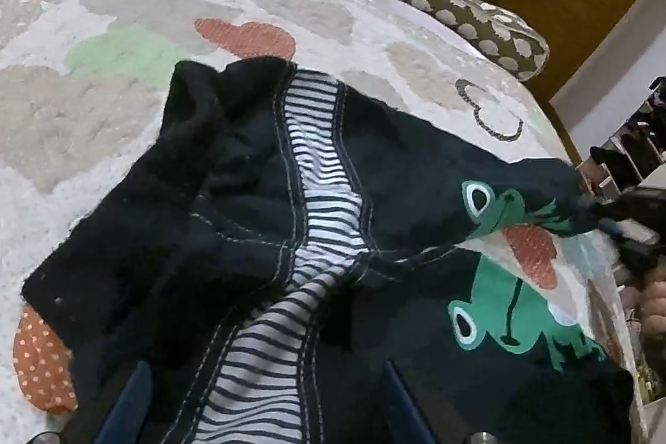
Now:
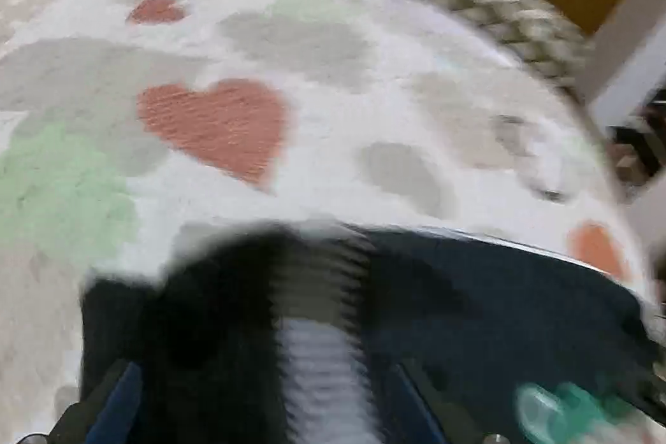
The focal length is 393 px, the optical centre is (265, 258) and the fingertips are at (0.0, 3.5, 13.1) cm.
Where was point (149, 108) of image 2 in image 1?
[202, 28]
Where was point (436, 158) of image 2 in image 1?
[405, 90]
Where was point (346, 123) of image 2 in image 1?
[336, 58]
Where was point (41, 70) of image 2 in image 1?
out of view
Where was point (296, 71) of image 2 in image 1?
[302, 25]
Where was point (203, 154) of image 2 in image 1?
[239, 54]
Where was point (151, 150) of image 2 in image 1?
[205, 46]
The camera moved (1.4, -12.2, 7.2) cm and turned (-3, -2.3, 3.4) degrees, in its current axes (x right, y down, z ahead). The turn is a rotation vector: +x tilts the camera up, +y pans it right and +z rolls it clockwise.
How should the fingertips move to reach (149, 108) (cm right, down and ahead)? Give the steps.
Same point in image 1: (202, 28)
Lens distortion: too large to triangulate
Depth by eye ≈ 21.0 cm
Right of the camera ≈ -6.7 cm
Down from the camera ≈ -8.8 cm
From the fingertips = (right, down, depth) − fingertips = (-6.7, -8.8, 21.0) − (0.0, 3.5, 13.1) = (-6.7, -12.3, 7.9) cm
If I closed now, would that point be between the fingertips? no
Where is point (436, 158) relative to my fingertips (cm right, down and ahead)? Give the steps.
Same point in image 1: (405, 90)
Lens distortion: too large to triangulate
Depth by eye ≈ 26.1 cm
Right of the camera ≈ 12.5 cm
Down from the camera ≈ -7.3 cm
From the fingertips = (right, down, depth) − fingertips = (12.5, -7.3, 26.1) − (0.0, 3.5, 13.1) = (12.5, -10.8, 13.0) cm
If I closed now, would that point be between the fingertips? no
